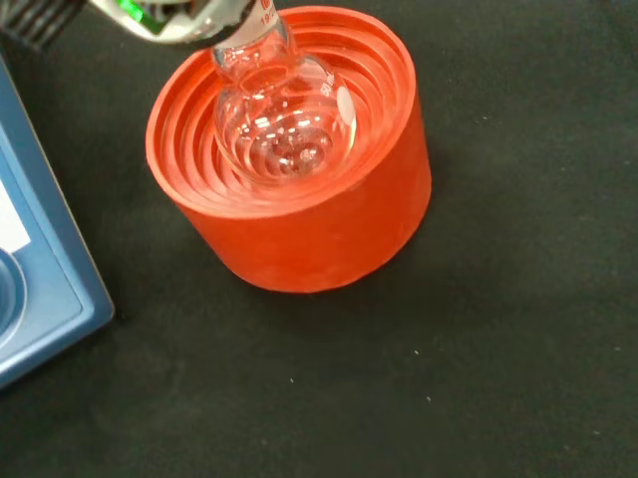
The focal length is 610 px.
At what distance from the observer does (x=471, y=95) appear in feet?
0.816

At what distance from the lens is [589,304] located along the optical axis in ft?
0.647

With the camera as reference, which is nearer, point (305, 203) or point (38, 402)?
point (305, 203)

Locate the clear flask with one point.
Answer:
(280, 117)

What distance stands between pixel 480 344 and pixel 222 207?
0.095m

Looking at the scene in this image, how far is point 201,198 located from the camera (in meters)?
0.199

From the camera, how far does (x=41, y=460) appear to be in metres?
0.216

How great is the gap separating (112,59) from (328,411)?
8.49 inches

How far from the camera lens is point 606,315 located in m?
0.195

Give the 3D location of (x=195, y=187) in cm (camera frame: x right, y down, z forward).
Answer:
(-4.3, -1.8, 20.6)

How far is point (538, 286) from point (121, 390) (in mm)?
151

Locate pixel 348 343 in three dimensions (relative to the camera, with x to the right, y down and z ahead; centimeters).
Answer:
(0.9, 3.6, 21.0)

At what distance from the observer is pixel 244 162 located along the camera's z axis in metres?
0.208

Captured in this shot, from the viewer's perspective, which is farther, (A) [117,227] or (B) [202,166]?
(A) [117,227]

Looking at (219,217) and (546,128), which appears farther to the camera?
(546,128)

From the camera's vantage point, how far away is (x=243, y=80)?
0.642 ft

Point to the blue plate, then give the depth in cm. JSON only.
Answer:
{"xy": [41, 290], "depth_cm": 21.1}

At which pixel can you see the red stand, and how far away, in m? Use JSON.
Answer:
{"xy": [298, 179], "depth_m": 0.211}

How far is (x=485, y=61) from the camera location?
25.5 centimetres

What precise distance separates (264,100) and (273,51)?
0.052ft
